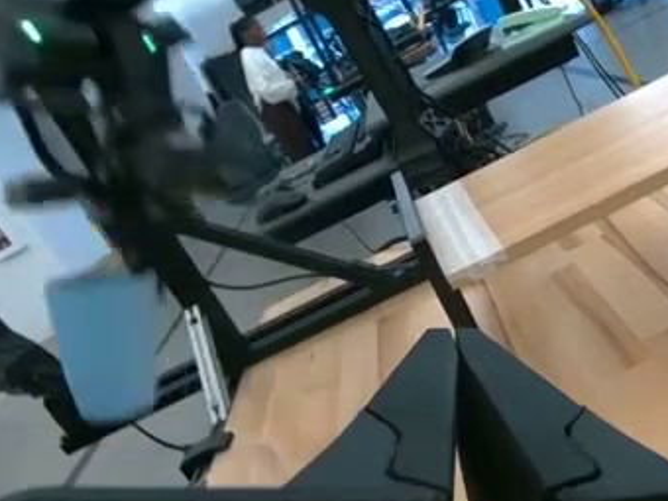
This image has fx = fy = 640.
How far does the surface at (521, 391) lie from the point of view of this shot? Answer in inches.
3.1 inches
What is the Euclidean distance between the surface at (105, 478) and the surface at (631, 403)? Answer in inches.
97.9 inches
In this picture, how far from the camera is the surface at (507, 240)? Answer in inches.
16.4 inches
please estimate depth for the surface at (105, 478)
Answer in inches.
99.9 inches
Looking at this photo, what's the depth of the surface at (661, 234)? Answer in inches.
24.3 inches
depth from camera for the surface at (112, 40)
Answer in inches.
18.8 inches
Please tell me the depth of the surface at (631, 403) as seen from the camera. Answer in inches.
17.0 inches
